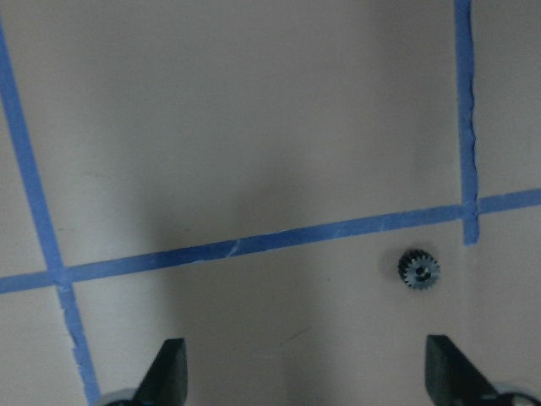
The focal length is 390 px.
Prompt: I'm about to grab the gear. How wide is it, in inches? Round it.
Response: 1 inch

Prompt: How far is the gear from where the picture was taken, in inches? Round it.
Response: 9 inches

